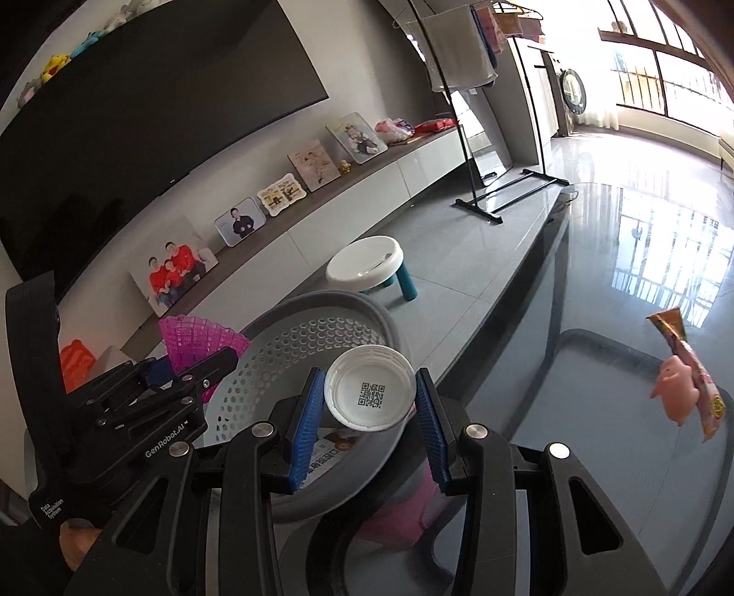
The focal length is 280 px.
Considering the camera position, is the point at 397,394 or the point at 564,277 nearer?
the point at 397,394

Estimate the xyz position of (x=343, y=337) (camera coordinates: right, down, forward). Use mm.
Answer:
(-32, 31, 368)

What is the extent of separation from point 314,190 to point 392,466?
3.423ft

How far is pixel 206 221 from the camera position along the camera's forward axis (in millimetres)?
911

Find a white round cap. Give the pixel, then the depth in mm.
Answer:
(348, 380), 125 mm

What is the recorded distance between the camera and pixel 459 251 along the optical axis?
1059mm

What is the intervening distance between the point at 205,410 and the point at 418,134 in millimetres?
1383

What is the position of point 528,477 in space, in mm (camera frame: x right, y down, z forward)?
(46, 48, 62)

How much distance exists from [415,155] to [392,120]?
0.27 metres

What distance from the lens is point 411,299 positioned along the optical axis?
0.97 meters

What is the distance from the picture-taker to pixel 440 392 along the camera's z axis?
21.7 cm

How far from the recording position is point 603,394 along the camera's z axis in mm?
153

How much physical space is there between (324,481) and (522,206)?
137.4 cm

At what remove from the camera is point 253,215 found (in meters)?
0.93

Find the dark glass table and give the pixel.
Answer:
(642, 275)

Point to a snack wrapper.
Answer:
(670, 325)

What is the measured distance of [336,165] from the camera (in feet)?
3.54

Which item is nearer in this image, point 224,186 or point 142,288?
point 142,288

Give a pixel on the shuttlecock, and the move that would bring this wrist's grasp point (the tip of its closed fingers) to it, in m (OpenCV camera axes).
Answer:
(197, 339), offset (-0.116, -0.019, 0.035)

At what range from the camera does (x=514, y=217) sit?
1.08 m

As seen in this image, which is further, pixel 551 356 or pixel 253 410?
pixel 253 410

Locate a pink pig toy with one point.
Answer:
(674, 385)
